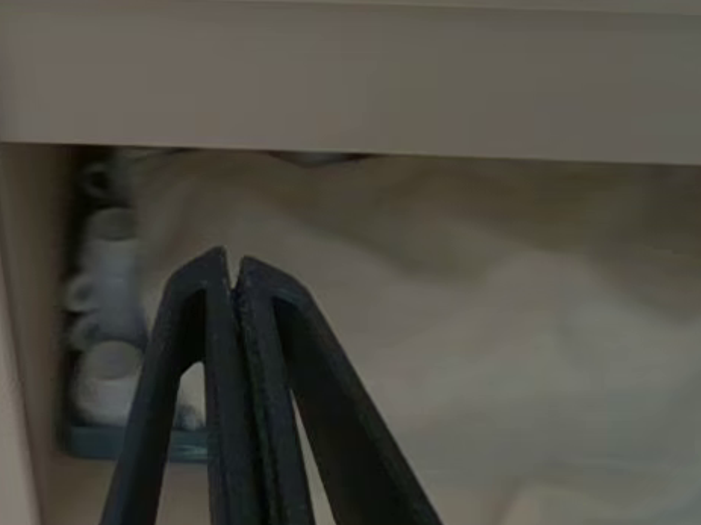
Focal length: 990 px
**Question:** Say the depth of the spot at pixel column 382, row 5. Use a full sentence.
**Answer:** Seen from the camera, the spot at pixel column 382, row 5 lies at a depth of 20.4 in.

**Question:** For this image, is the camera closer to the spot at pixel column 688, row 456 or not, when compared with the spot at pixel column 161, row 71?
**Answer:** no

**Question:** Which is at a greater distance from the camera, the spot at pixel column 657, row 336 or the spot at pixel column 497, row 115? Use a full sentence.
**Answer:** In terms of distance to the camera, between the spot at pixel column 657, row 336 and the spot at pixel column 497, row 115 the larger belongs to the spot at pixel column 657, row 336.

